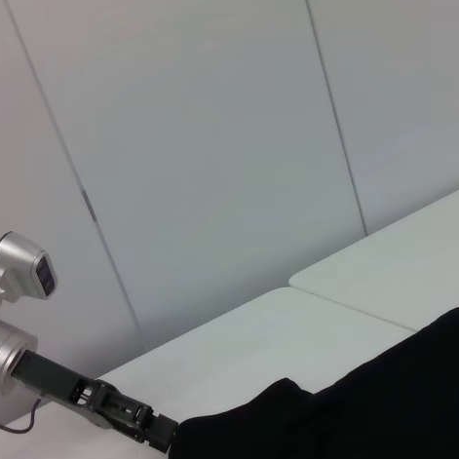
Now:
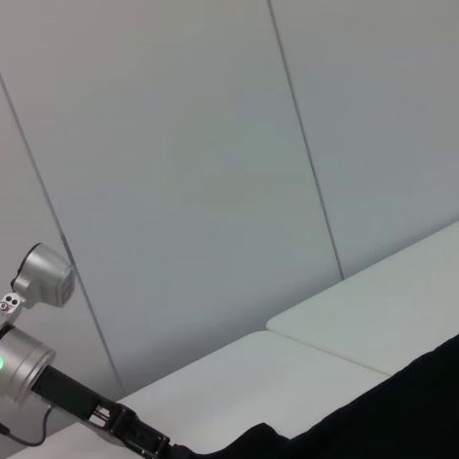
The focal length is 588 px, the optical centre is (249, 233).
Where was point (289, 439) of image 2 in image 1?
[313, 393]
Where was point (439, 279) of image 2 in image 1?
out of view
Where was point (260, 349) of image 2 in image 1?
[282, 305]
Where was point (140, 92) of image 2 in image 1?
[158, 41]
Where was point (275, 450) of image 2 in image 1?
[296, 406]
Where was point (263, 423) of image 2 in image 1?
[286, 378]
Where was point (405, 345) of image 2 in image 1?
[432, 301]
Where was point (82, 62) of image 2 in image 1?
[98, 10]
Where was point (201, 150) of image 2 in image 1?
[221, 102]
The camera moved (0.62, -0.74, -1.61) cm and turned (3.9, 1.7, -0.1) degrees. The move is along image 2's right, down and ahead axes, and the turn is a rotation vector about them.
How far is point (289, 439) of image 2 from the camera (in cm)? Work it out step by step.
In image 1: (313, 393)
Lens distortion: small
Without the rotation = (313, 393) rotated by (-3.9, -1.7, 0.1) degrees = (296, 436)
Disparity in x = 296 - 289 = 7 px, too small to triangulate
Depth by eye ≈ 58.1 cm
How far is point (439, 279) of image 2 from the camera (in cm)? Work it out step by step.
In image 1: out of view, so can't triangulate
Depth by eye ≈ 85.0 cm
